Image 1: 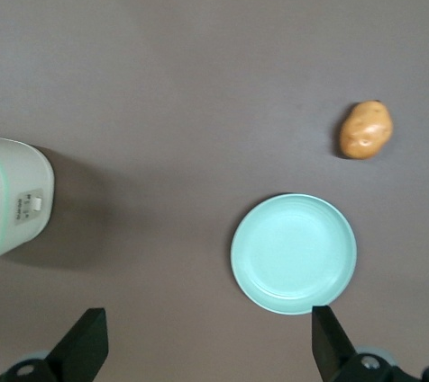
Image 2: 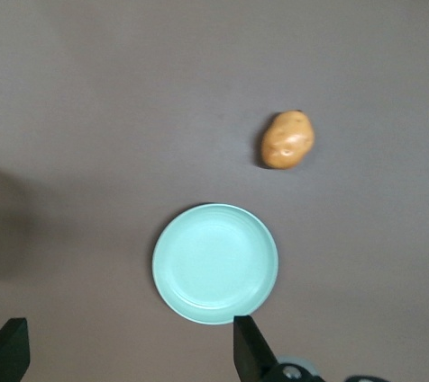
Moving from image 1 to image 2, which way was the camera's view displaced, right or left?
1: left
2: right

2: right

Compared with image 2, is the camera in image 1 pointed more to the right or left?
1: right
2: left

2: left

